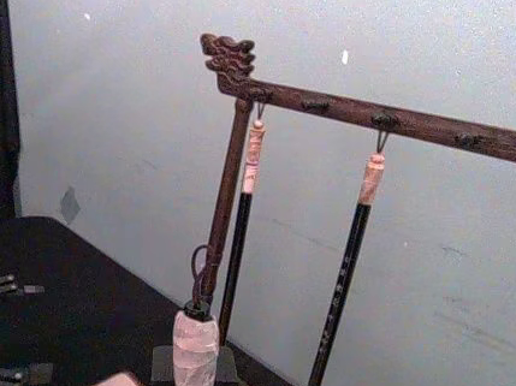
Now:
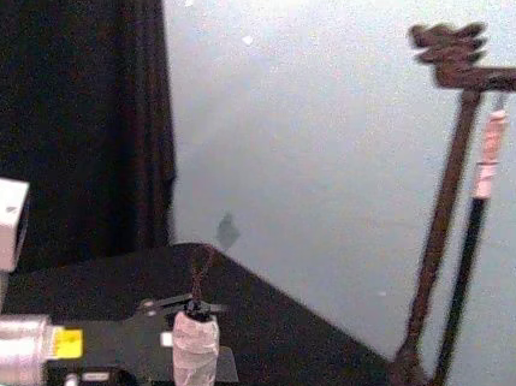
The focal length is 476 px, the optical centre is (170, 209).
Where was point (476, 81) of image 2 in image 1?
[245, 92]
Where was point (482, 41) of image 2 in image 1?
[253, 56]
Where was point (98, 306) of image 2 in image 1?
out of view
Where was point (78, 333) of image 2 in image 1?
out of view
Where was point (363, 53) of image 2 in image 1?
[187, 44]
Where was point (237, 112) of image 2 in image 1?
[78, 88]
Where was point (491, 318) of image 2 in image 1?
[280, 284]
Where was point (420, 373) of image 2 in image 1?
hidden
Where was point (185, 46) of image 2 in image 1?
[27, 14]
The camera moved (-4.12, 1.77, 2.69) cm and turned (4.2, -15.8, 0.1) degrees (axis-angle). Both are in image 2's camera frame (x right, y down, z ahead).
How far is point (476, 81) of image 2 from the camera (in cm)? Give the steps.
Same point in image 1: (245, 92)
Lens distortion: small
Without the rotation = (245, 92) rotated by (-4.2, 15.8, -0.1) degrees = (387, 120)
Parallax in x = 387 − 476 = -89 px
Pixels from centre = 387 − 170 = 217 px
Depth = (focal length × move right − pixels from centre × move ahead) / parallax = (476 × (-4.12) − 217 × 2.69) / (-89) = (-1961.12 − 583.73) / (-89) = -2544.85 / (-89) = 28.6 cm
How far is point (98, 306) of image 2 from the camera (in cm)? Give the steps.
Same point in image 1: out of view, so can't triangulate
Depth by eye ≈ 70.0 cm
